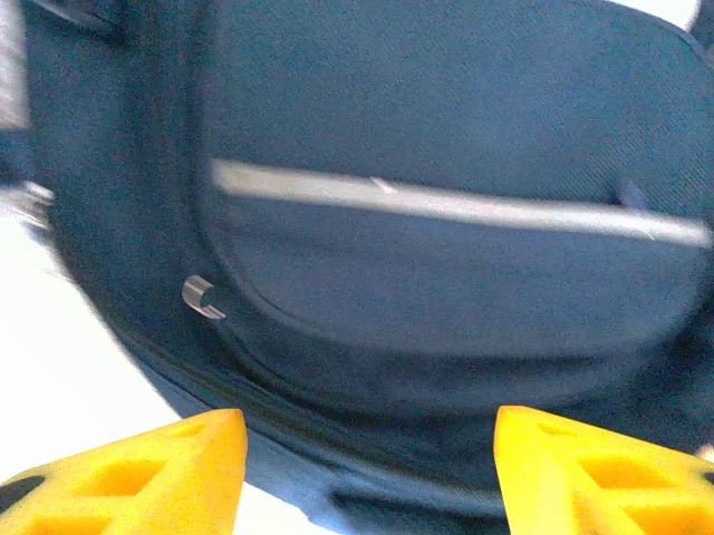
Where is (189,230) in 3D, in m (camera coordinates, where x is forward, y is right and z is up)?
(0.148, -0.059, 0.013)

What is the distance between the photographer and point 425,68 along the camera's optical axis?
0.530 feet

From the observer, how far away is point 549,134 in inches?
7.25

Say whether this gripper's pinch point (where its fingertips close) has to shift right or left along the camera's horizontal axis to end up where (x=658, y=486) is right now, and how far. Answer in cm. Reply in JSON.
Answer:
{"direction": "right", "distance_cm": 4.1}

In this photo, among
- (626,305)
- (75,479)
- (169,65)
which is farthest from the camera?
(626,305)

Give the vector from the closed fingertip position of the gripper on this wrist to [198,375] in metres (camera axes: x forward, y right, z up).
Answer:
(0.047, -0.054, 0.001)

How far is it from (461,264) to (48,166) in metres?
0.147

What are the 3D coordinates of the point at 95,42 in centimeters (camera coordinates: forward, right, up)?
(14.8, -9.2, 7.7)

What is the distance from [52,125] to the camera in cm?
14.7

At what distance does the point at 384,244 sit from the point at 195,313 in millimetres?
70

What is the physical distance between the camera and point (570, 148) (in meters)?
0.188

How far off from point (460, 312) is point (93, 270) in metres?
0.127

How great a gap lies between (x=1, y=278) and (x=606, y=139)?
259mm

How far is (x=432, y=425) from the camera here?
0.543 ft

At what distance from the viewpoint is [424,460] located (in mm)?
161

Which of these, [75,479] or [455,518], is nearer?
[75,479]

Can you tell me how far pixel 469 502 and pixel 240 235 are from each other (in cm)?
12.3

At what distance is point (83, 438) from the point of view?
0.581 feet

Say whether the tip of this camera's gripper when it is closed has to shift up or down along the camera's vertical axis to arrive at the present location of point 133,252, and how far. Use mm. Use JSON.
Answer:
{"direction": "up", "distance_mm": 40}

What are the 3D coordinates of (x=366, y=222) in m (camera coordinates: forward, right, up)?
(0.152, 0.001, 0.016)

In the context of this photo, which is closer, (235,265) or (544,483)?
(544,483)

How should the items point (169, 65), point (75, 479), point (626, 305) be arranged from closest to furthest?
point (75, 479) → point (169, 65) → point (626, 305)

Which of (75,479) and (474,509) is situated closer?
(75,479)

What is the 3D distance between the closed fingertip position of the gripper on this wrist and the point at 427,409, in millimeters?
77

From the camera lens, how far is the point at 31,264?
17.3cm

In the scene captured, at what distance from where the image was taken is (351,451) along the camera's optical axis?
14.6cm
